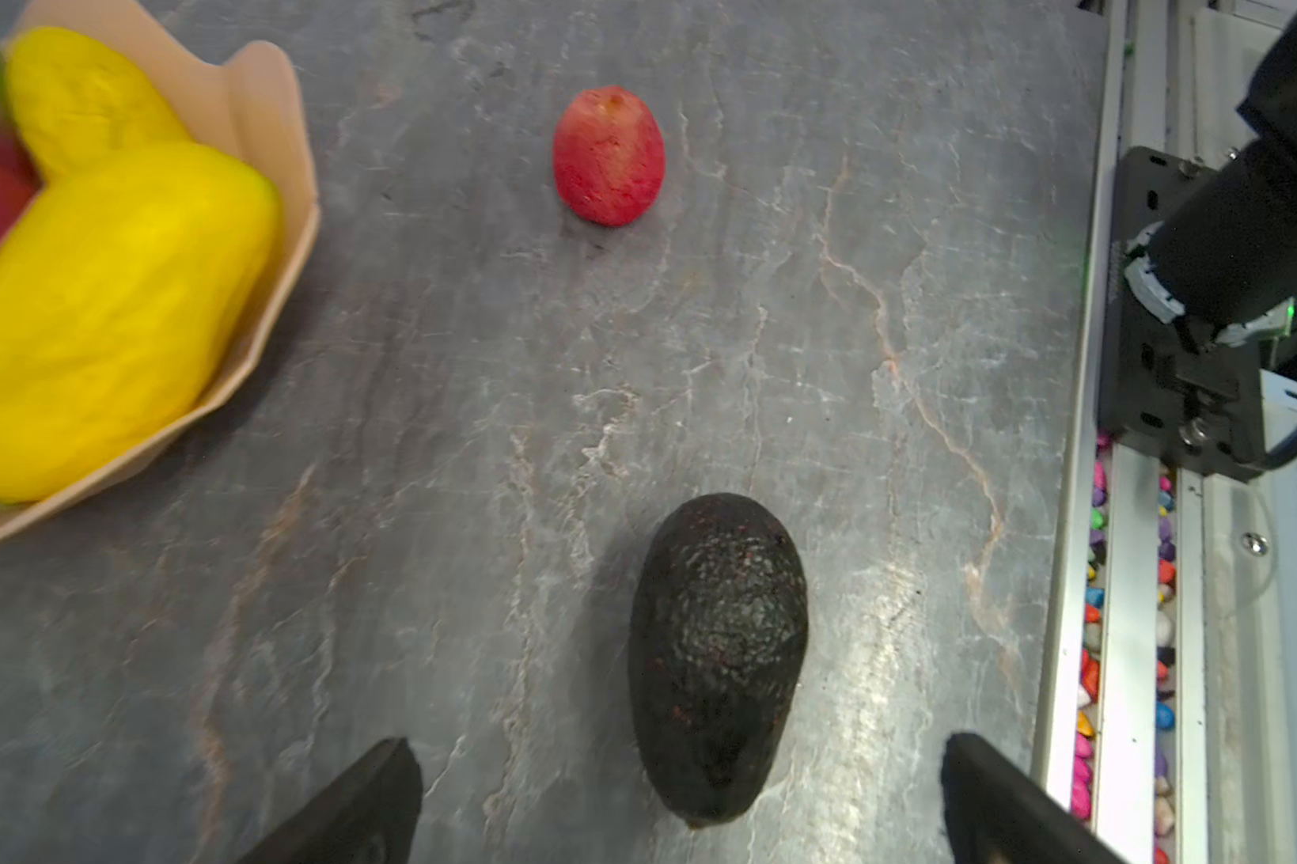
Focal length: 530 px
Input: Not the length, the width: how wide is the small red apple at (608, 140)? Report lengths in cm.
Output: 5.2 cm.
